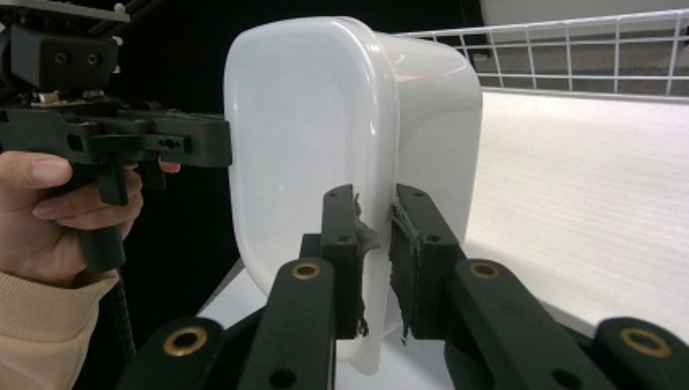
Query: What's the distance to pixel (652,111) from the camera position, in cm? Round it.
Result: 21cm
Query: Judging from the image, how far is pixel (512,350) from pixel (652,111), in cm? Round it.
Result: 24cm
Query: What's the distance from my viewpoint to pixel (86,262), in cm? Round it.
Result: 23cm
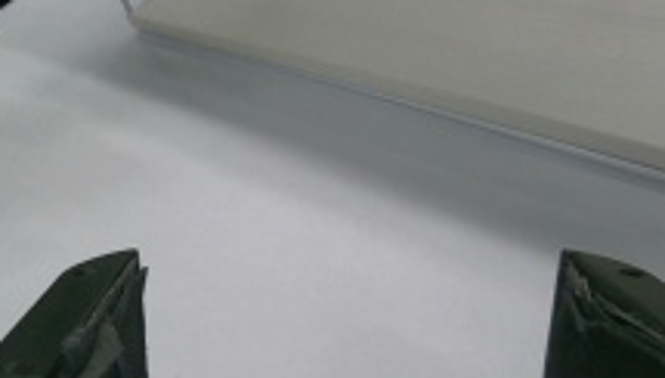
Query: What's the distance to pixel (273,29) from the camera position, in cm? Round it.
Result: 36cm
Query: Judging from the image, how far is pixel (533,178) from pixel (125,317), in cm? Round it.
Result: 20cm
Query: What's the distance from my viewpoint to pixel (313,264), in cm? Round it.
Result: 26cm
